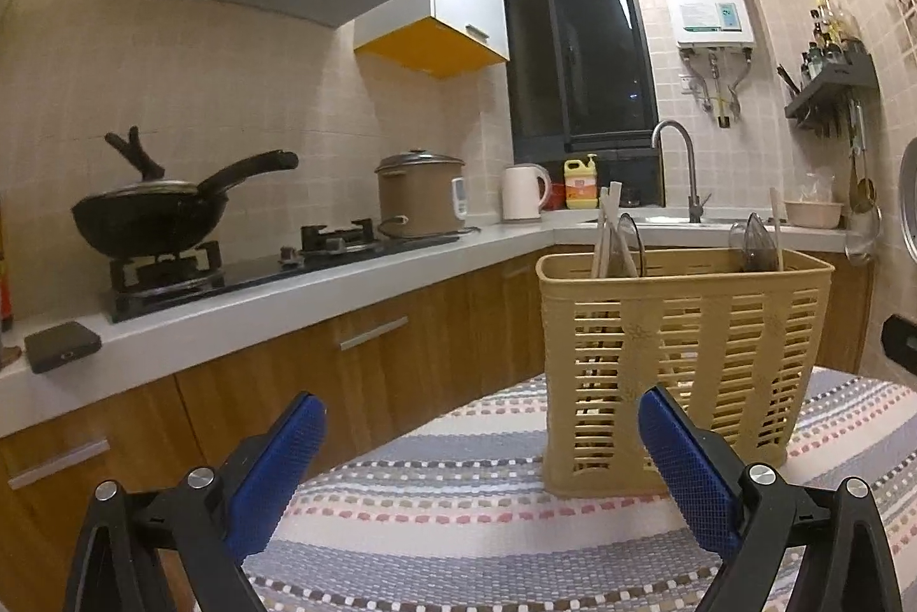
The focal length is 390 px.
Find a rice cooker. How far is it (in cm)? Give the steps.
Location: (420, 195)
Edges: (379, 197), (463, 190)
Size in pixels = sqrt((463 - 379)^2 + (197 - 190)^2) = 84 px
Real size: about 25.1 cm
Distance from the camera = focal length * real size / size in pixels = 390 * 25.1 / 84 = 116.5 cm
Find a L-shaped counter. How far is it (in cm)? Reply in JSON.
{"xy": [331, 303], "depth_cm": 47.9}
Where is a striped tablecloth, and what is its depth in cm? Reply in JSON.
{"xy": [484, 533], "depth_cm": 20.4}
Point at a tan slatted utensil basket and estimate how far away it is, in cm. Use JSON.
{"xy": [675, 348], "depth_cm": 19.1}
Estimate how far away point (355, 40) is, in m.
1.14
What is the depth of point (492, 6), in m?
1.28
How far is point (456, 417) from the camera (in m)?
0.34
